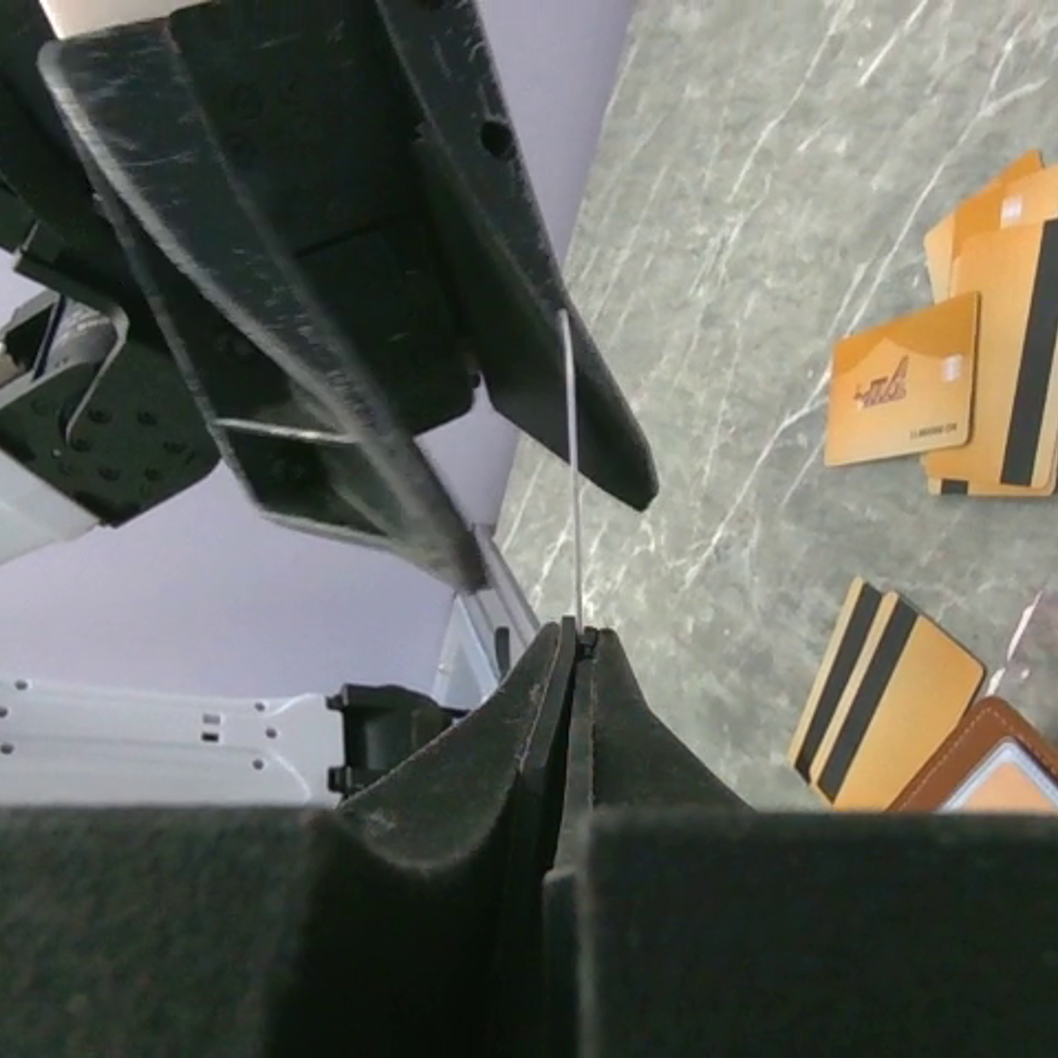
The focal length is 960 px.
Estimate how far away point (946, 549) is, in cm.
33.3
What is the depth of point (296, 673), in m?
0.826
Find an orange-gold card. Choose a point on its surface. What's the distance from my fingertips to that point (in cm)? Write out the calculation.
Where the fingertips would meet: pixel (579, 645), depth ≈ 14.9 cm
Orange-gold card: pixel (1023, 263), depth ≈ 31.1 cm
Ahead = object depth − fingertip depth = 31.1 − 14.9 = 16.2 cm
Right of the fingertips ≈ 13.8 cm
Down from the fingertips ≈ -10.4 cm
Total distance = √(ahead² + right² + down²) = √(16.2² + 13.8² + (-10.4)²) = 23.7 cm
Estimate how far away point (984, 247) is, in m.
0.328
